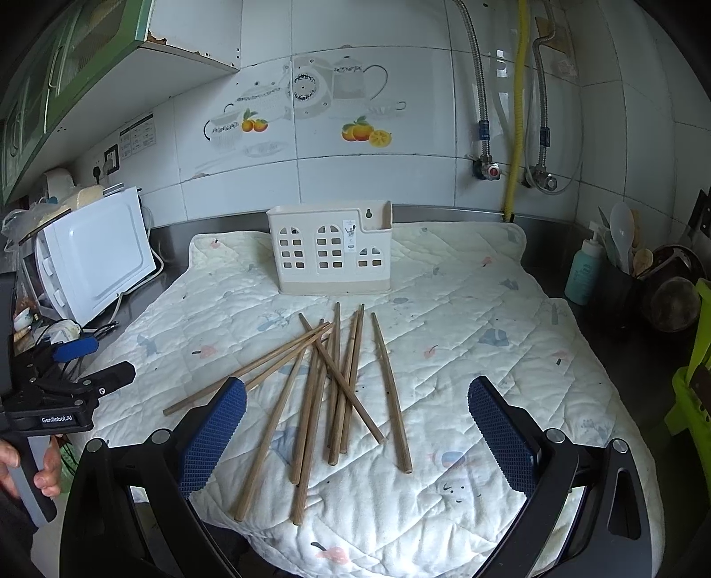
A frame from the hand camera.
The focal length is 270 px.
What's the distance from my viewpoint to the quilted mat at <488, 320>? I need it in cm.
36.3 cm

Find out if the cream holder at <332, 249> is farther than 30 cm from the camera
yes

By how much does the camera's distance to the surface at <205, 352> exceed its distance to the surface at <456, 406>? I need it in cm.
8.5 cm

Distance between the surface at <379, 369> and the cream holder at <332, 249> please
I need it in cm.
20.2 cm

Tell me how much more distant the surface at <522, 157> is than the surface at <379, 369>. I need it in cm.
13.0 cm

